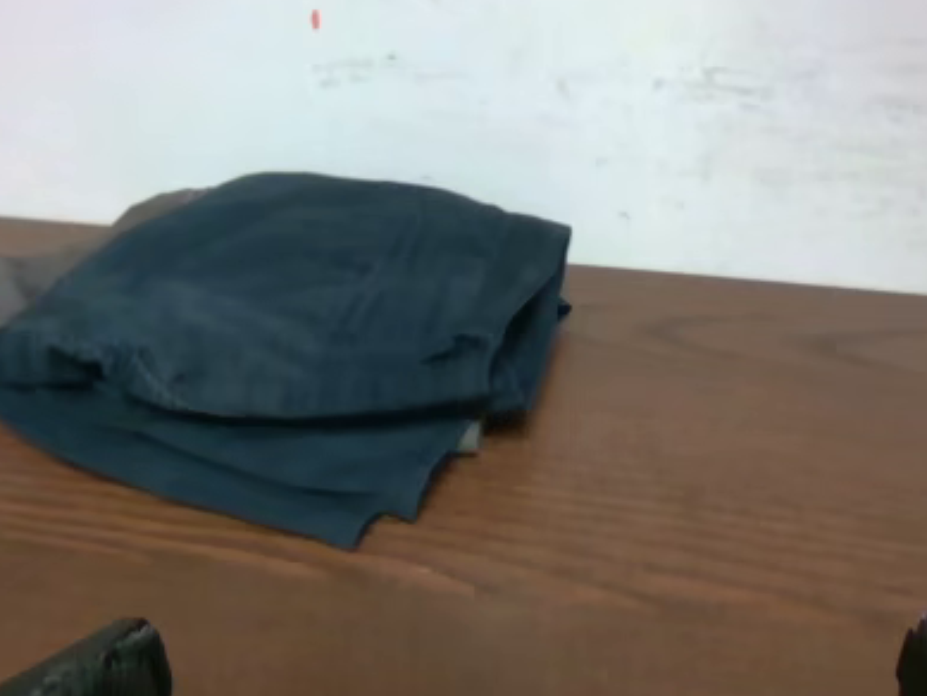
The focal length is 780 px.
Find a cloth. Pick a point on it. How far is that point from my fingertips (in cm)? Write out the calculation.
Where the fingertips would meet: at (530, 656), depth ≈ 9.5 cm
Cloth: at (258, 361), depth ≈ 36.1 cm
Forward = object depth − fingertip depth = 36.1 − 9.5 = 26.6 cm
Right of the fingertips ≈ -13.0 cm
Down from the fingertips ≈ -4.4 cm
Distance = √(forward² + right² + down²) = √(26.6² + (-13.0)² + (-4.4)²) = 29.9 cm
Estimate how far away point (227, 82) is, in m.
0.535
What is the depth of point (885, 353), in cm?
51.2
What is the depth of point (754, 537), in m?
0.353
